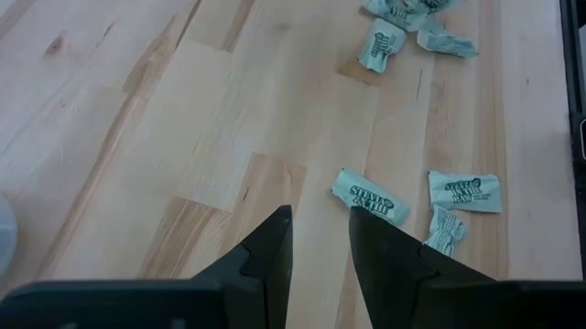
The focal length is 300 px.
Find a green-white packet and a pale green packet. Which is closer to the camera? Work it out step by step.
Green-white packet: pixel (354, 188), depth ~ 22.0 cm
Pale green packet: pixel (387, 37), depth ~ 27.4 cm
Comparison: 22.0 < 27.4
Closer to the camera: green-white packet
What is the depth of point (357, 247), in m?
0.095
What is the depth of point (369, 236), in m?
0.084
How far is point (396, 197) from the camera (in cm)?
22.7
